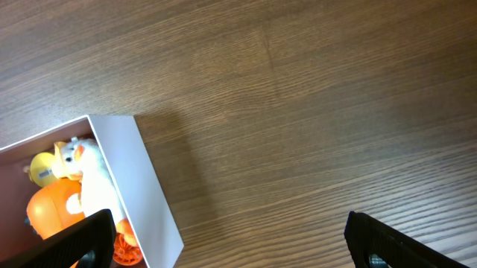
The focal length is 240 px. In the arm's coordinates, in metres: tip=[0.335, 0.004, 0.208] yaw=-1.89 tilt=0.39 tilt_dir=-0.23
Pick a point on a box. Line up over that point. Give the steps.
Box: pixel (113, 129)
Going straight down, the gripper lands at: (243, 152)
Offset right in the picture ≈ -0.141 m
Offset up in the picture ≈ 0.032 m
Picture right, in the arm's axes = (cos(yaw), sin(yaw)) = (cos(-1.89), sin(-1.89)) = (-0.314, -0.949)
Picture up, in the arm's axes = (-sin(yaw), cos(yaw)) = (0.949, -0.314)
Move = offset right · picture right + offset up · picture up = -0.141 · (-0.314, -0.949) + 0.032 · (0.949, -0.314) = (0.075, 0.124) m
Goal = tip + move = (0.335, 0.004) + (0.075, 0.124) = (0.410, 0.128) m
Length of the move = √(0.075² + 0.124²) = 0.145 m
Lined up already (within 0.02 m)? 0.145 ≥ 0.02, so no
